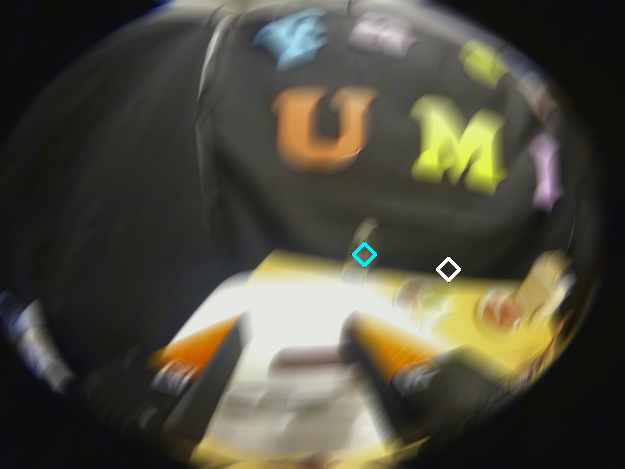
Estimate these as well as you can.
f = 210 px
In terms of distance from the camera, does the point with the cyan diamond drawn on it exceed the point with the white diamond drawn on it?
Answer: no
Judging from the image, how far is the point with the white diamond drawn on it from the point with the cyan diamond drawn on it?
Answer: It's about 44.6 centimetres.
